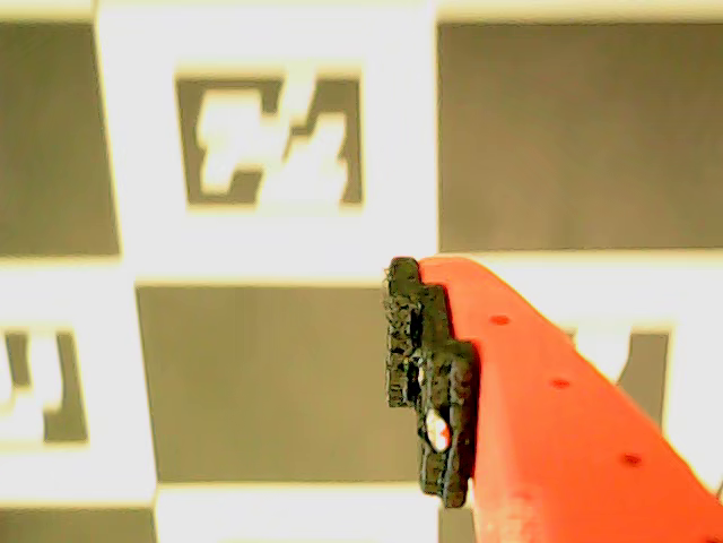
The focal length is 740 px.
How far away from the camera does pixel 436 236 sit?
0.164m
